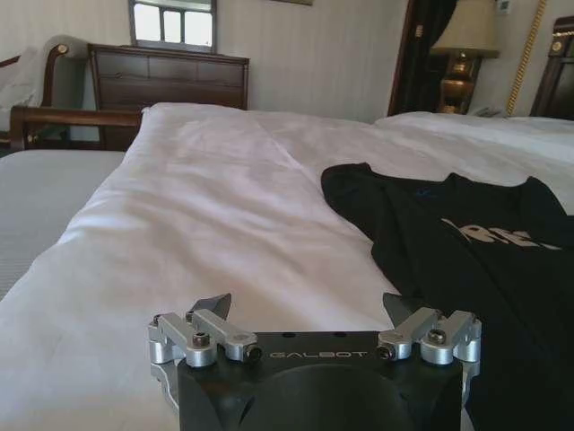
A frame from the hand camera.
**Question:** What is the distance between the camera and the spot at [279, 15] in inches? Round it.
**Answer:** approximately 123 in

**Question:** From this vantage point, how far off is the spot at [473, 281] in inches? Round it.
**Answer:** approximately 10 in

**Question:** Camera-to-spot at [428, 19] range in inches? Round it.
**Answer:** approximately 128 in

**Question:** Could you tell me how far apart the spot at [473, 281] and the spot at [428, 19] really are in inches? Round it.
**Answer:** approximately 148 in

